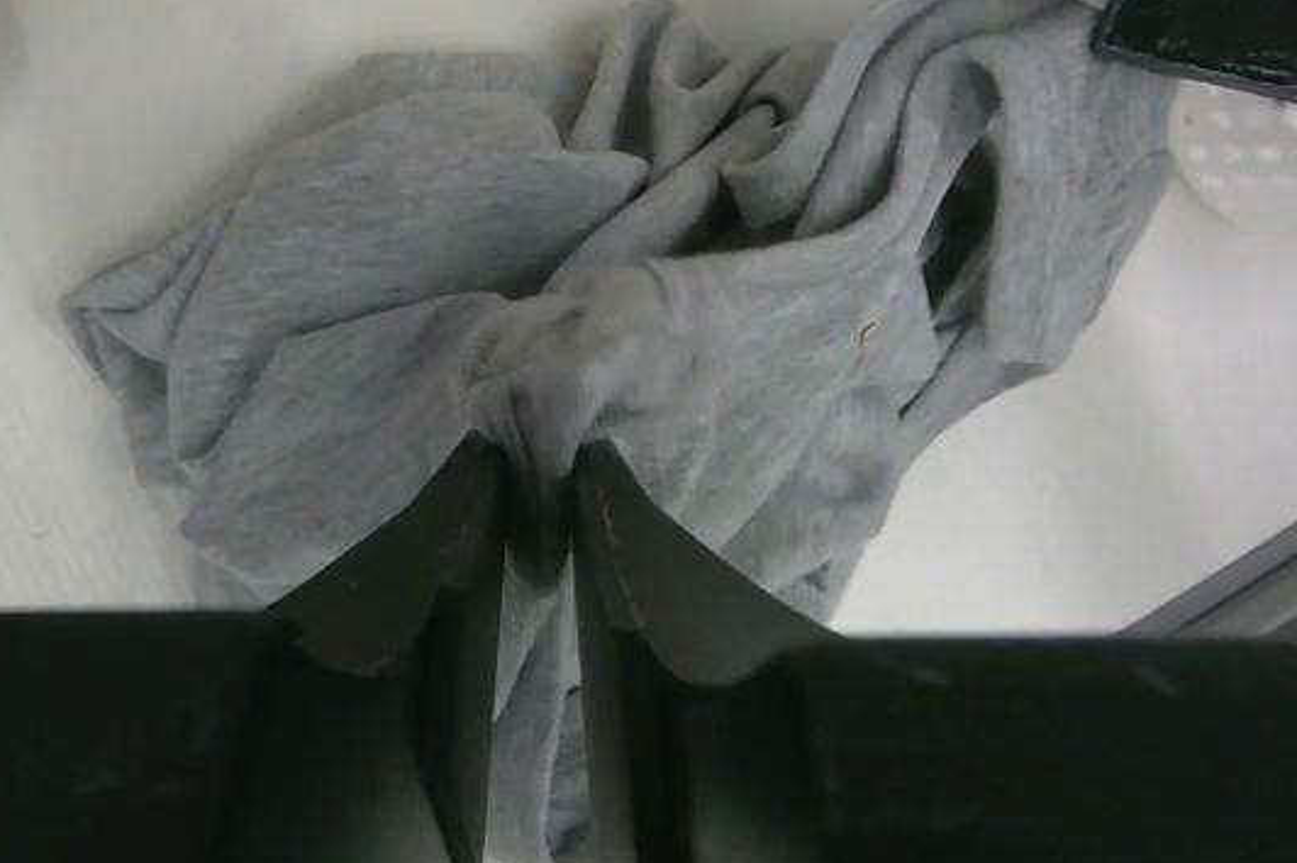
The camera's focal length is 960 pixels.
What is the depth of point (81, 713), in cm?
3.2
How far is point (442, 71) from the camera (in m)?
0.221
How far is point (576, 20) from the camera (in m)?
0.261
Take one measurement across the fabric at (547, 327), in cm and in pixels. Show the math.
Physical span ≈ 23.0 cm
Opposite edges: (100, 375), (1118, 268)
Span in the image = √((1118 − 100)² + (375 − 268)²) = 1024 px
